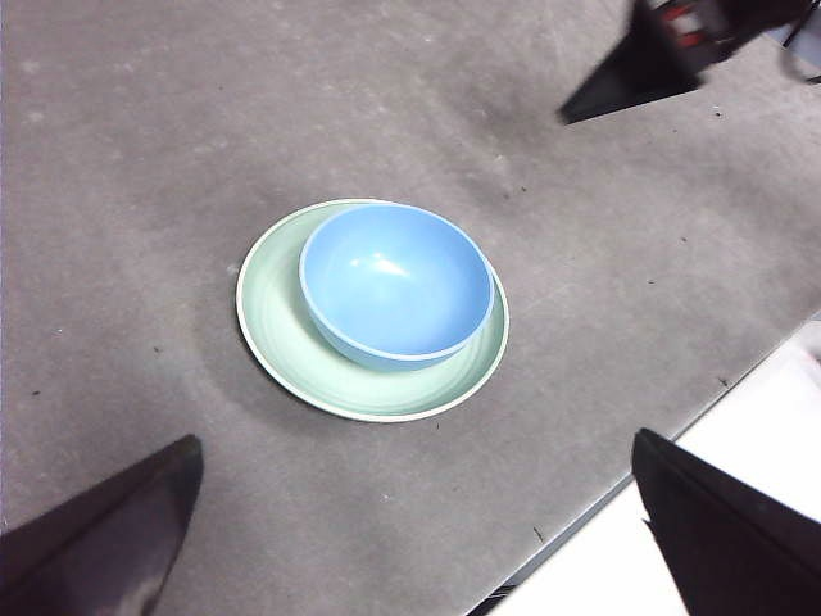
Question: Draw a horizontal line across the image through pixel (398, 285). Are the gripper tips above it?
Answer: no

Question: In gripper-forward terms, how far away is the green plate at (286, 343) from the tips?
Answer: 10.6 inches

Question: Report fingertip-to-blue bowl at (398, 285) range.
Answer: 13.3 inches

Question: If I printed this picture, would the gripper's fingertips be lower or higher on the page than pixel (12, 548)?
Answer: higher

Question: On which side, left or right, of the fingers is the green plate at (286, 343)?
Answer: left

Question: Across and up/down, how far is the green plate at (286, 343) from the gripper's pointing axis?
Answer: left: 3.7 inches, down: 3.7 inches

